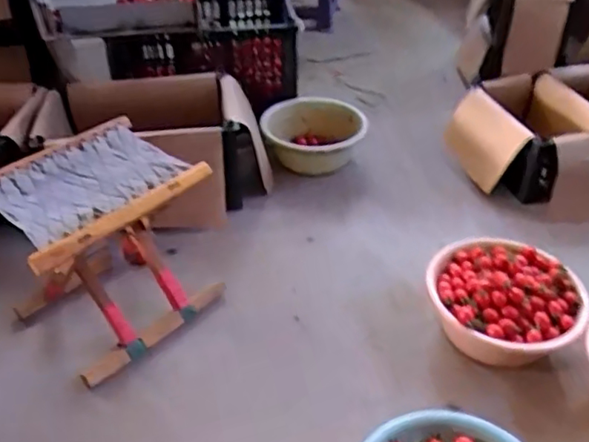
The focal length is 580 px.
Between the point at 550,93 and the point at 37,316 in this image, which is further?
the point at 550,93

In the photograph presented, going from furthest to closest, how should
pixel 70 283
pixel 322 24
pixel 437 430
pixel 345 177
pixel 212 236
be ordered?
pixel 322 24 > pixel 345 177 > pixel 212 236 > pixel 70 283 > pixel 437 430

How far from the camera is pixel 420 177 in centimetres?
136.3

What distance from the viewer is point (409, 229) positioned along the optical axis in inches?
50.22

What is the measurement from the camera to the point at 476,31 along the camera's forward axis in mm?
1743

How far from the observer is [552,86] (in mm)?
1427

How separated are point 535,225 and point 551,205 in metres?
0.06

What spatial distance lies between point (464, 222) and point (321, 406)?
58.5 centimetres

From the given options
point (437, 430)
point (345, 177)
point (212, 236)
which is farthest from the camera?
point (345, 177)

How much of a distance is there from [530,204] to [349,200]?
0.40m

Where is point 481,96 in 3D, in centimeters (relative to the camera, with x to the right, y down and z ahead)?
(42.7, -28.6, 134.4)

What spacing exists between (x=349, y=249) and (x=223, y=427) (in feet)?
1.55

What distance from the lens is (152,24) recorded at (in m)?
1.29

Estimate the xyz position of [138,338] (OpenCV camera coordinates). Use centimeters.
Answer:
(-26.6, 20.0, 98.8)

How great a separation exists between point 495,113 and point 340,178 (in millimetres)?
367

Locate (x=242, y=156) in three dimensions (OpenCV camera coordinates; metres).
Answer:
(-0.125, -0.153, 1.396)

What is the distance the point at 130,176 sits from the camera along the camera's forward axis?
90.2 centimetres

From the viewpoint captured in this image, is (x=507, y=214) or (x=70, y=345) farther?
(x=507, y=214)

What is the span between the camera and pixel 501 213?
129.6 cm

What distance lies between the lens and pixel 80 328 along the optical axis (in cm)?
101.7

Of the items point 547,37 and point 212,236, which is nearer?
point 212,236

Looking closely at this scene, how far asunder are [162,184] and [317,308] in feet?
1.26

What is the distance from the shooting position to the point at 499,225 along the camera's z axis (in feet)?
4.19
